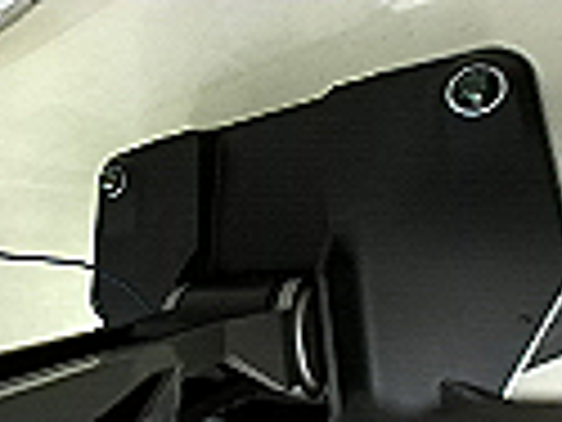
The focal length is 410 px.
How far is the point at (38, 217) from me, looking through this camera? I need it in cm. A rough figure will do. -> 117 centimeters
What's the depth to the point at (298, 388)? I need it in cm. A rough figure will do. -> 41 centimeters
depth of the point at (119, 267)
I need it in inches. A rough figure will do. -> 25 inches
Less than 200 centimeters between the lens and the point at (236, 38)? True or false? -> true
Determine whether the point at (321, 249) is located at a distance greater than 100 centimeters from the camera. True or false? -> false
